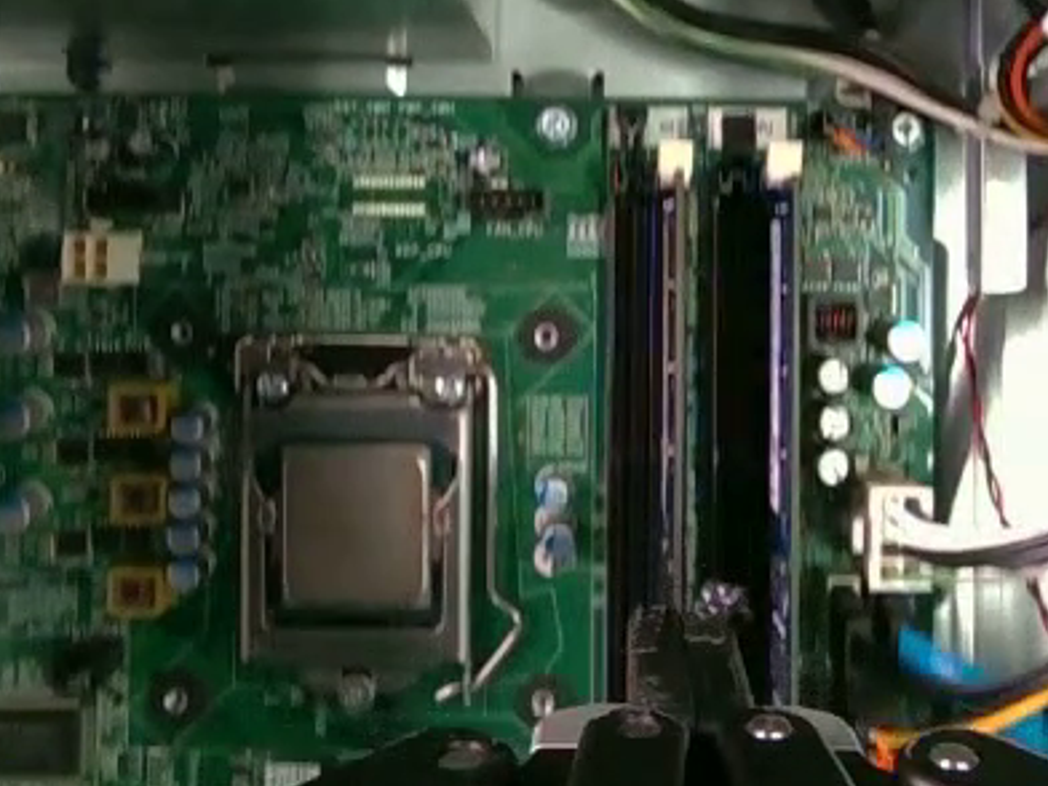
> If someone looked at this image through the back of the sheet, on which side of the white latch located at (779, 151) would they see the CPU socket located at (356, 519), right or left?
Right.
> Would the CPU socket located at (356, 519) have to move rightward in the image to sit directly above or below the white latch located at (779, 151)?
Yes.
> Suppose you trimmed away the left half of the picture. Would most of the motherboard located at (36, 308) remain?
No.
> If the camera had to dodge the motherboard located at (36, 308), which way should it dodge, left or right?
Right.
